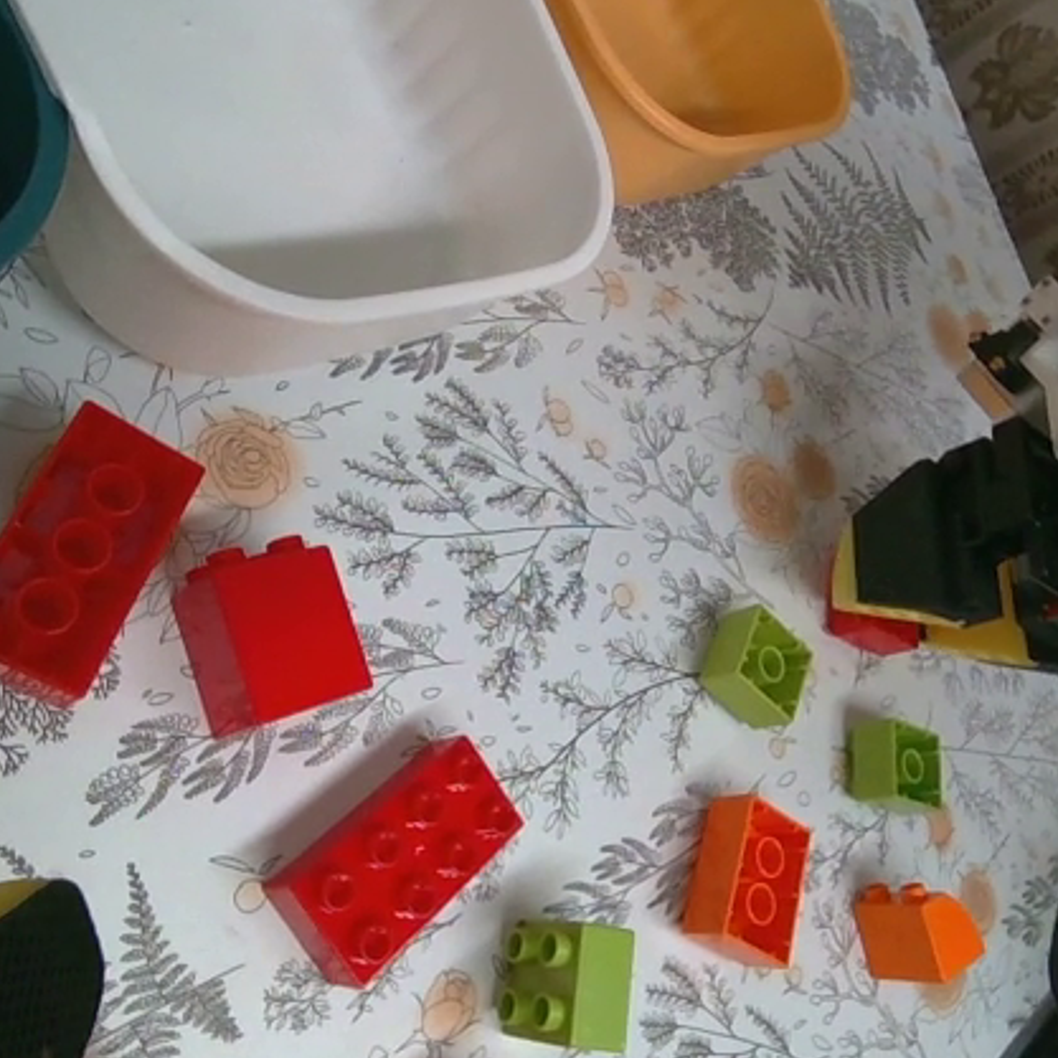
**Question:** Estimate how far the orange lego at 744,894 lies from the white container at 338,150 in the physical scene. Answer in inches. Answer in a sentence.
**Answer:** A straight line from the white container at 338,150 to the orange lego at 744,894 would be 10.8 in long.

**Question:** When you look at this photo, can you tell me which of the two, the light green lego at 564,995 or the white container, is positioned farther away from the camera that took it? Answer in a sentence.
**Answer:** For the light green lego at 564,995 versus the white container, the deeper object is the white container.

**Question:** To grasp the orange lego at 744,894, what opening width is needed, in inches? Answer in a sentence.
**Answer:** Measured across, the orange lego at 744,894 comes to 1.5 in.

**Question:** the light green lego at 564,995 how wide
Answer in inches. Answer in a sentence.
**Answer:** The width across the light green lego at 564,995 works out to 1.4 in.

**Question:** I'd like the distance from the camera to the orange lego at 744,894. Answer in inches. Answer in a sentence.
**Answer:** The orange lego at 744,894 has a depth from the camera of 12.5 in.

